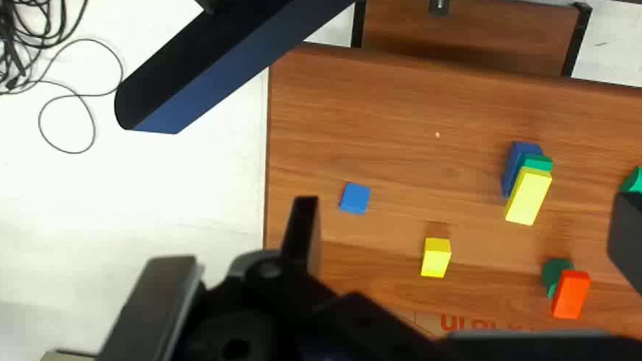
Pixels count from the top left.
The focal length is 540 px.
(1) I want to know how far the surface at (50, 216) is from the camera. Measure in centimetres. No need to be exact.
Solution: The surface at (50, 216) sits about 192cm away.
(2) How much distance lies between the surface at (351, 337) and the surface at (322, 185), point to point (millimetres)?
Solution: About 574mm, straight-line.
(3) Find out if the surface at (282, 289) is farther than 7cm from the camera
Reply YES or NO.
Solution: YES
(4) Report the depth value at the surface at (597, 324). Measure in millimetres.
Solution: Close to 697mm.
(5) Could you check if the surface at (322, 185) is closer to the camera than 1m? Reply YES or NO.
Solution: YES
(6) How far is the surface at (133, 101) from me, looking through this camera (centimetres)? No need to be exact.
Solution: That's 31cm.
